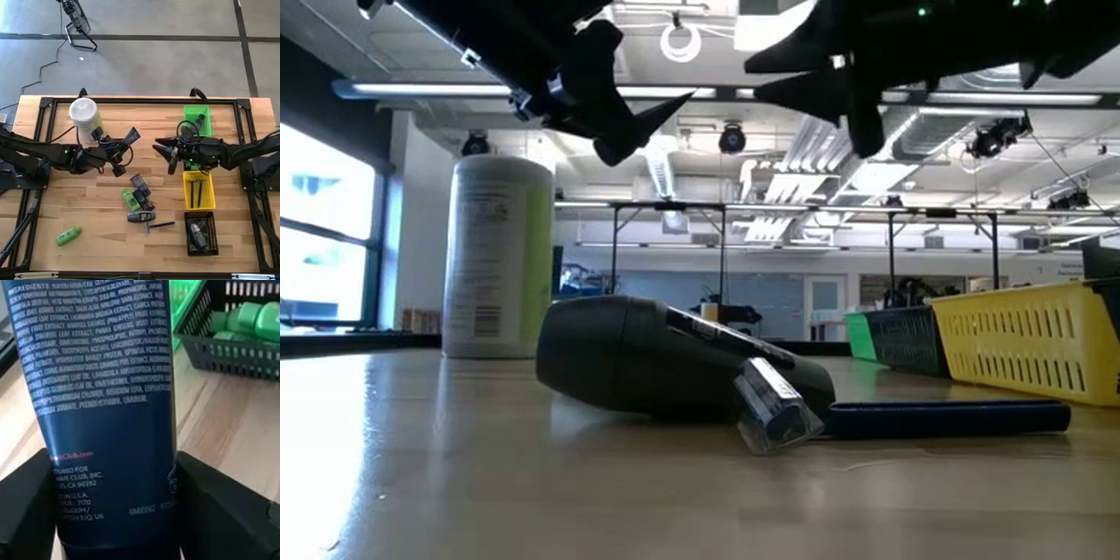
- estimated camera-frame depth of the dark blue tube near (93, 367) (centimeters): 8.5
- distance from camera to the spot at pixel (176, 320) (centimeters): 38.6
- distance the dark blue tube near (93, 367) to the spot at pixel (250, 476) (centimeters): 26.2
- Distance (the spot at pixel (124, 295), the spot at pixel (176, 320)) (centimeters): 31.2
